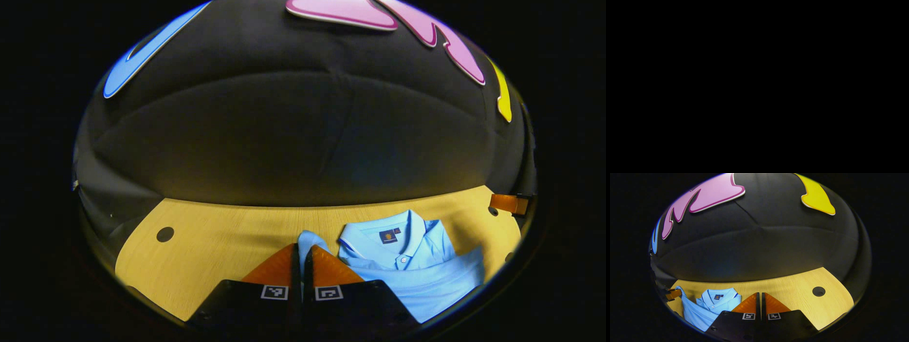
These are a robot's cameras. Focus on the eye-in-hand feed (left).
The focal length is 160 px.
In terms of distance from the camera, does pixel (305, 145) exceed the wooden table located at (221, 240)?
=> No
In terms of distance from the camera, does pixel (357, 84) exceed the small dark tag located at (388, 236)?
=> No
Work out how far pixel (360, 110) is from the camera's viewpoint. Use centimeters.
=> ~16.3 centimeters
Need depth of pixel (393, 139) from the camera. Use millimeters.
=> ~186 millimeters
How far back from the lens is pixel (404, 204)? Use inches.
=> ~12.1 inches
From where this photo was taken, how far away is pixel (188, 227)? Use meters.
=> ~0.272 meters
